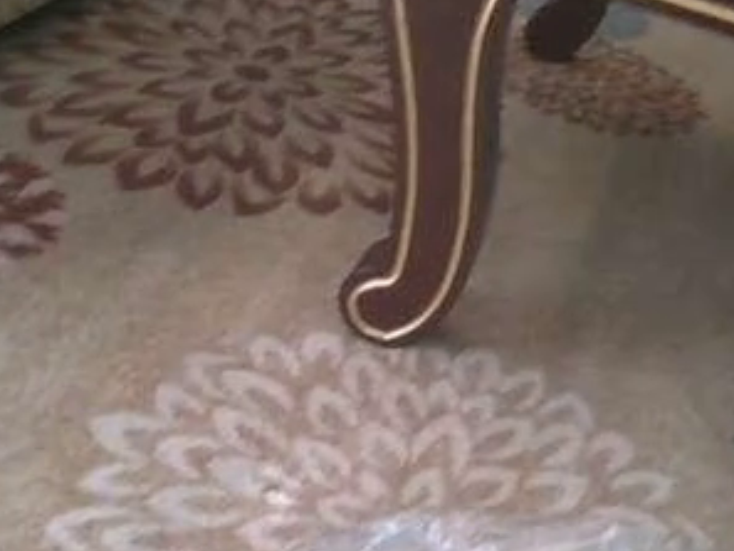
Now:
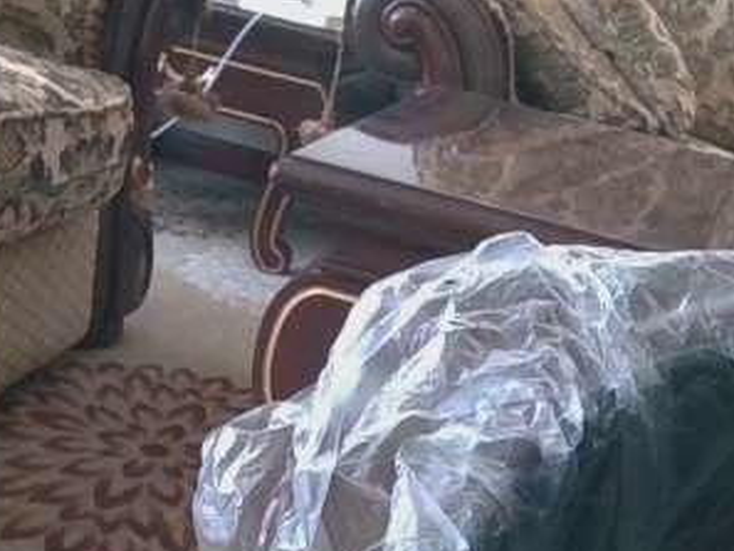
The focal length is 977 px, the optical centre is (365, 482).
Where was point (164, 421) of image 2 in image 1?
[264, 41]
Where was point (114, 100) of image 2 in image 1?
out of view
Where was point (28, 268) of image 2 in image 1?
out of view
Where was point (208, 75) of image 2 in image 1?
out of view
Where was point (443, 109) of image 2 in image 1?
out of view
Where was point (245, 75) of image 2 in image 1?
out of view
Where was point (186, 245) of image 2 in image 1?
out of view
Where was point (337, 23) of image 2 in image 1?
out of view
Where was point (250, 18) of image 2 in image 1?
out of view
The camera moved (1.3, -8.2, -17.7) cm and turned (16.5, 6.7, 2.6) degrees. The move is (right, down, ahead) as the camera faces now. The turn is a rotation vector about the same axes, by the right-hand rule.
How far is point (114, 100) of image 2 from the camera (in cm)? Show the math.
Match in image 1: out of view, so can't triangulate
Depth by eye: about 119.8 cm
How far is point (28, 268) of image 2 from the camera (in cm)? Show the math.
Match in image 1: out of view, so can't triangulate
Depth by eye: about 123.0 cm
